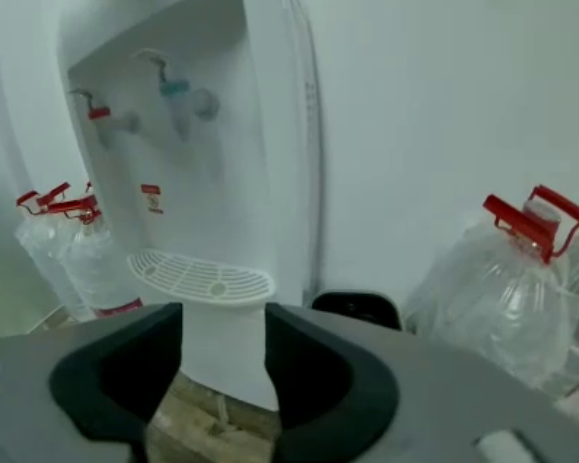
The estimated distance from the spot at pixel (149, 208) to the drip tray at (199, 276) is 12 cm.
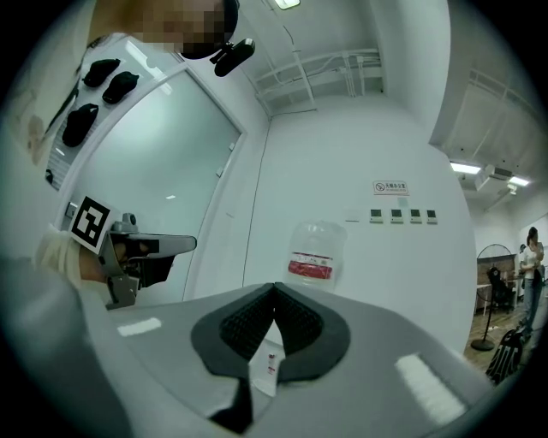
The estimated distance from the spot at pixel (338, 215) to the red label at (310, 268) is 48 cm.
